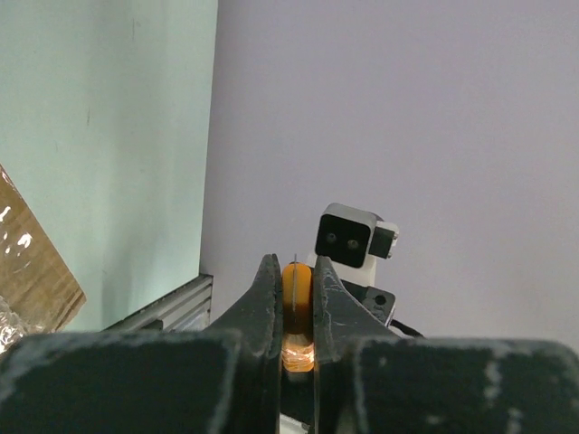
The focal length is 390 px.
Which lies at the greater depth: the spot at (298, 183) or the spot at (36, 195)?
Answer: The spot at (298, 183).
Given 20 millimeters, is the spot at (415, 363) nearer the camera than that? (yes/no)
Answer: No.
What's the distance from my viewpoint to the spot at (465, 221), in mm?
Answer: Roughly 706 millimeters.
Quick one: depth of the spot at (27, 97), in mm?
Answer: Roughly 367 millimeters.
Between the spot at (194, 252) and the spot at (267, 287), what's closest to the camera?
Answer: The spot at (267, 287).
